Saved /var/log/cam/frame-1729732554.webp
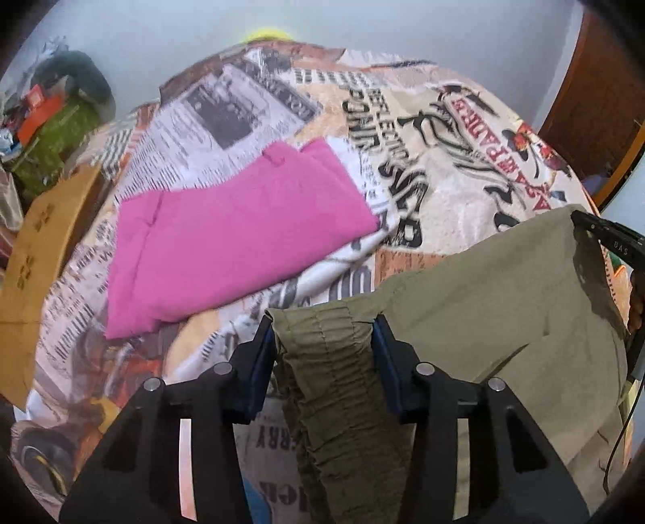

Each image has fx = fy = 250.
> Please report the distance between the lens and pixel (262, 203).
19.8 cm.
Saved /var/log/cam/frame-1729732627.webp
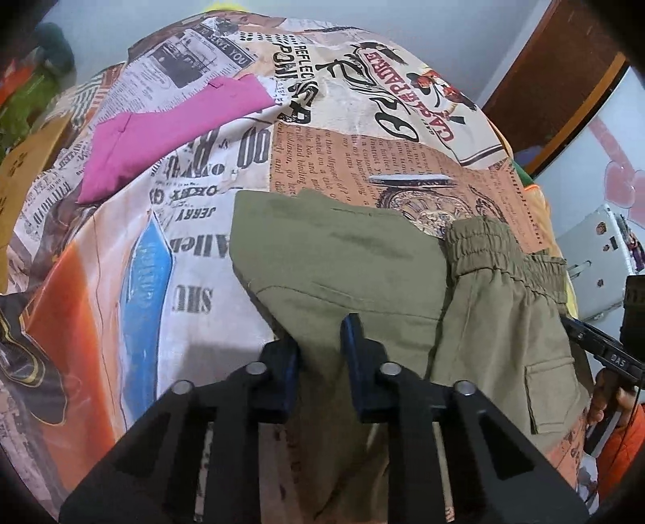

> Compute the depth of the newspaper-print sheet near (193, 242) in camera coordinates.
14.1 cm.
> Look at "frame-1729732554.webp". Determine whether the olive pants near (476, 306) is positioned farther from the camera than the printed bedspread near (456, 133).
No.
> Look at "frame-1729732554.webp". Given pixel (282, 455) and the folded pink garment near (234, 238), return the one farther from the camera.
The folded pink garment near (234, 238).
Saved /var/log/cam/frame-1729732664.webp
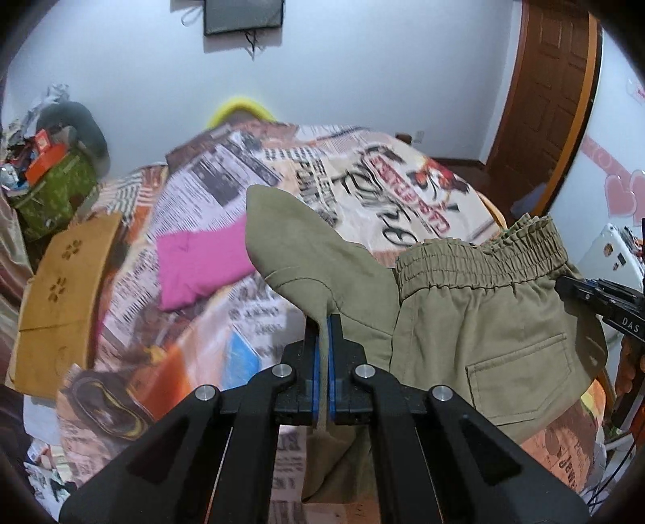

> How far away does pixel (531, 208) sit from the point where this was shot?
122.9 cm.
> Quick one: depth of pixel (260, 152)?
54.2 cm.
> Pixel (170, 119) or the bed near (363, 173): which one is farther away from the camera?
Pixel (170, 119).
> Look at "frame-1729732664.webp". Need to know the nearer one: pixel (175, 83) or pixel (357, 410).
Pixel (357, 410).
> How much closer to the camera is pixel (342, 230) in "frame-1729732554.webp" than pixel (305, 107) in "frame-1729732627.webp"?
8.6 cm.
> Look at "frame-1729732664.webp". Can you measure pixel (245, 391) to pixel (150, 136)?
156.5 cm.
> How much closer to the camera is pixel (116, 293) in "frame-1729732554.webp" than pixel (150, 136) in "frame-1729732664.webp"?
86.9 cm.
